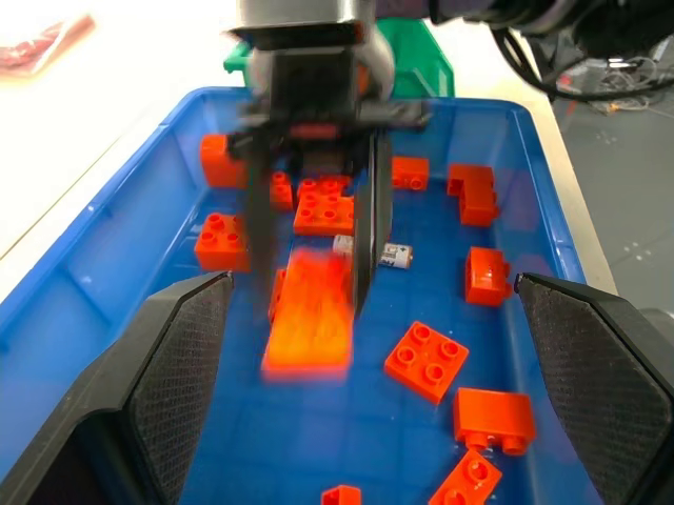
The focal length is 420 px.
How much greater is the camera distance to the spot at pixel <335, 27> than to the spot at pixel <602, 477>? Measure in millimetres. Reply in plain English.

65 millimeters farther.

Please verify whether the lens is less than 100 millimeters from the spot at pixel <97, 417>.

Yes

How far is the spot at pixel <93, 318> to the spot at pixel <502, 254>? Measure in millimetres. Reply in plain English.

~226 millimeters

